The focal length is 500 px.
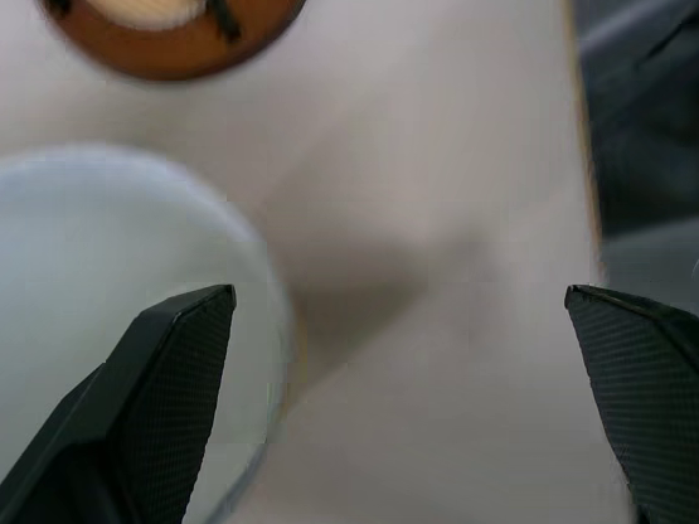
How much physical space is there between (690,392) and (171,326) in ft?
0.242

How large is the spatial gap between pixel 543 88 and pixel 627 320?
0.380ft

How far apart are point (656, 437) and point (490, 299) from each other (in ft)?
0.285

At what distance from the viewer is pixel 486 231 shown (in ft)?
0.538

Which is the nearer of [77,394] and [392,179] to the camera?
[77,394]

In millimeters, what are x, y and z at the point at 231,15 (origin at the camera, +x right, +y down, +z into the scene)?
(-39, -81, 162)

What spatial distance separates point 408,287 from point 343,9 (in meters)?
0.105

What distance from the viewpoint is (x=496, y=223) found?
164mm

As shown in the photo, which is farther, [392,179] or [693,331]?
[392,179]

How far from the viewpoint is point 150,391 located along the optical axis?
0.064m

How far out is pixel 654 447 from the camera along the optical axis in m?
0.075

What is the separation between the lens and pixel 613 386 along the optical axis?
3.42 inches

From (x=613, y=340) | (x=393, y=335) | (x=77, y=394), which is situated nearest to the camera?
(x=77, y=394)

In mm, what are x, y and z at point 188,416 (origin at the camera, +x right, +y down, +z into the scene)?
(-25, 24, 76)

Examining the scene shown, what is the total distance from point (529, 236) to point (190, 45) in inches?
5.22

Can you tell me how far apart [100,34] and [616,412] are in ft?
0.635

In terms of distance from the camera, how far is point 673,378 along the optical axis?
71 mm

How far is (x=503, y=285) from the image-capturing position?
161 mm

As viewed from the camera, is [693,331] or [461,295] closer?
[693,331]

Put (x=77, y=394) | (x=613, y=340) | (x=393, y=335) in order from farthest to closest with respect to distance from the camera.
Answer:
(x=393, y=335), (x=613, y=340), (x=77, y=394)

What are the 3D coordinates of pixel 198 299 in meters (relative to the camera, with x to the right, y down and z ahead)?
(-0.027, 0.007, 0.087)

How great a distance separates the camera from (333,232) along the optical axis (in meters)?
0.166

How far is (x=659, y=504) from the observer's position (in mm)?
74
